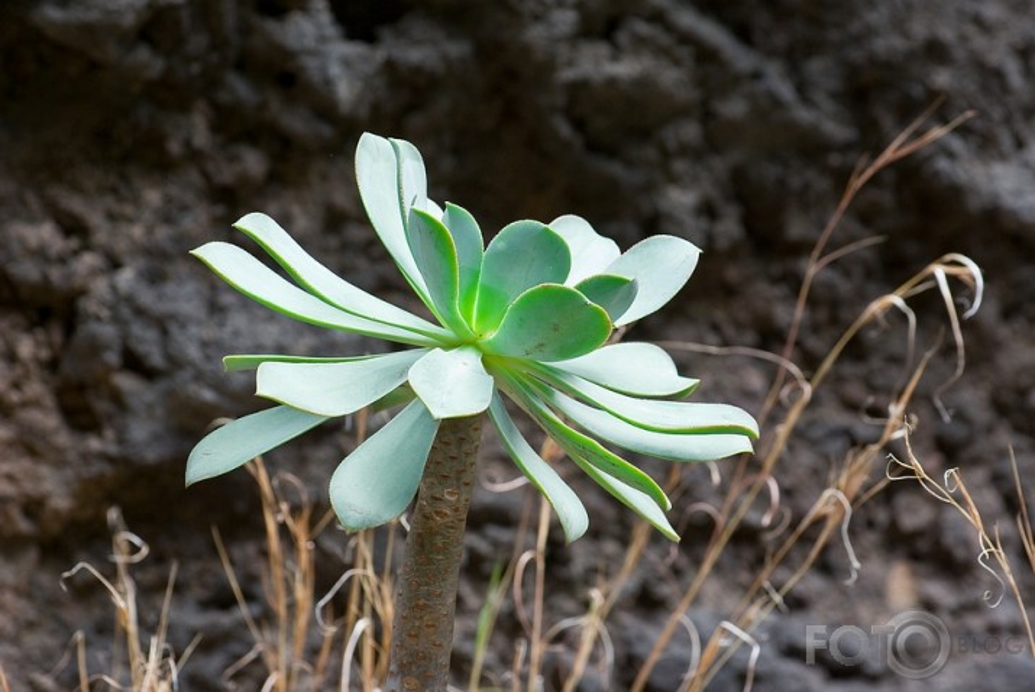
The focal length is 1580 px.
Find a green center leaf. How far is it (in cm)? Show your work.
Location: (437, 269)
Endpoints: (417, 209), (462, 339)
Size in pixels = sqrt((462 - 417)^2 + (339 - 209)^2) = 138 px
Real size: about 4.4 cm
Distance from the camera = focal length * real size / size in pixels = 1580 * 4.4 / 138 = 50.4 cm
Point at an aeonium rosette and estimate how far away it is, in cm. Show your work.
Location: (474, 351)
Endpoints: (196, 251), (756, 424)
Size in pixels = sqrt((756 - 196)^2 + (424 - 251)^2) = 586 px
Real size: about 19.1 cm
Distance from the camera = focal length * real size / size in pixels = 1580 * 19.1 / 586 = 51.5 cm
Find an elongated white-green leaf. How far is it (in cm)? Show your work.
Location: (293, 294)
Endpoints: (191, 254), (440, 343)
Size in pixels = sqrt((440 - 191)^2 + (343 - 254)^2) = 264 px
Real size: about 8.7 cm
Distance from the camera = focal length * real size / size in pixels = 1580 * 8.7 / 264 = 52.1 cm
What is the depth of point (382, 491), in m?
0.481
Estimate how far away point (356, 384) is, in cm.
50.1
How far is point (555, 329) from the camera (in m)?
0.487
